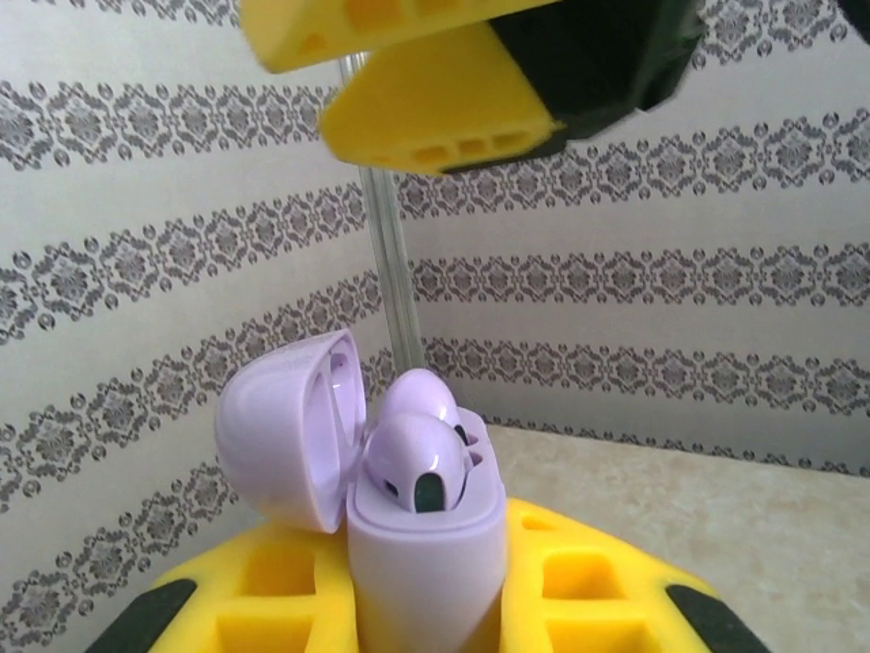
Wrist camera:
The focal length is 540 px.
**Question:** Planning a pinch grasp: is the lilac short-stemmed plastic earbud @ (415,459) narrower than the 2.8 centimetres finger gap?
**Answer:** yes

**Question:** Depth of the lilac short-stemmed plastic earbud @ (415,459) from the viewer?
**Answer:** 6.4 centimetres

